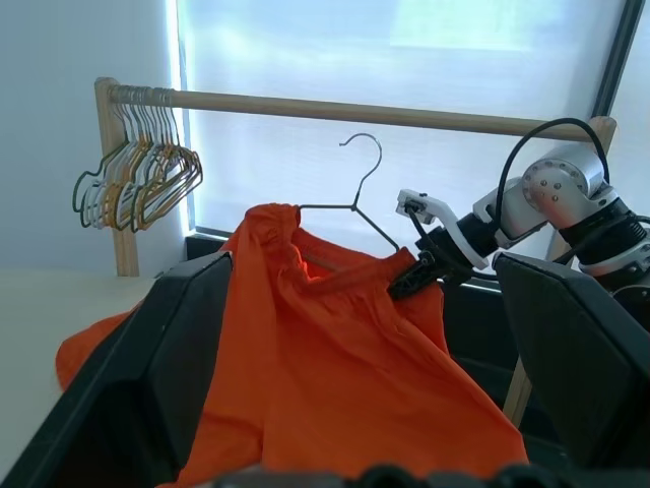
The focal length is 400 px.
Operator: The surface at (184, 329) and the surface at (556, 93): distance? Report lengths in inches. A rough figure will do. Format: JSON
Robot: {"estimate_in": 52}
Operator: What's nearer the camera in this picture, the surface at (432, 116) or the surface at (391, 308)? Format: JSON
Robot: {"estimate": "surface at (391, 308)"}
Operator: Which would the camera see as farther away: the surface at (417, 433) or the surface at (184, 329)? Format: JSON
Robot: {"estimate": "surface at (417, 433)"}
